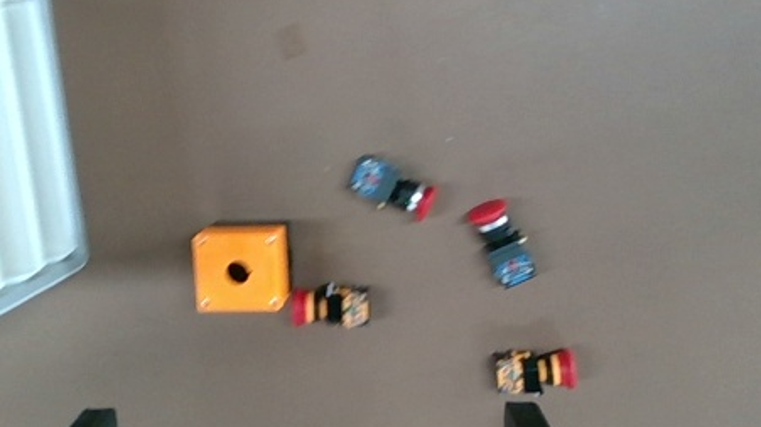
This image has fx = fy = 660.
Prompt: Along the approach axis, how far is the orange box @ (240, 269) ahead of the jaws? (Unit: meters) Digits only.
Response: 0.432

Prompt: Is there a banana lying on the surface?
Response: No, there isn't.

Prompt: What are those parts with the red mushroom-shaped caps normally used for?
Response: They look like emergency stop buttons, which are normally pressed to shut a machine down quickly.

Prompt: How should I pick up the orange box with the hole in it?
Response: Grip it by two opposite sides and lift it straight up, taking care not to knock the part beside it.

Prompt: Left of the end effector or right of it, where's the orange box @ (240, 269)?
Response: left

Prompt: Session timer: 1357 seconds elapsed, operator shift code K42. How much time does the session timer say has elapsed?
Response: 1357 seconds

